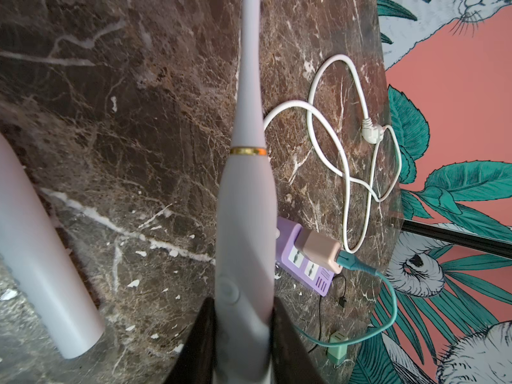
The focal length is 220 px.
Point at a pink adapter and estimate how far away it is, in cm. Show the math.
Location: (319, 249)
Endpoints: (297, 237), (336, 257)
Apparent size = √((336 - 297)² + (257 - 237)²) = 44 px
Physical size ≈ 4.7 cm
Distance = focal length · physical size / apparent size = 220 · 4.7 / 44 = 23.5 cm
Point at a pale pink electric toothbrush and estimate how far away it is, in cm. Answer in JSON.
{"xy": [246, 213], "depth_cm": 7.3}
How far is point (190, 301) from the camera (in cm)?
20.8
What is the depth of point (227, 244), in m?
0.075
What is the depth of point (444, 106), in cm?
48.3
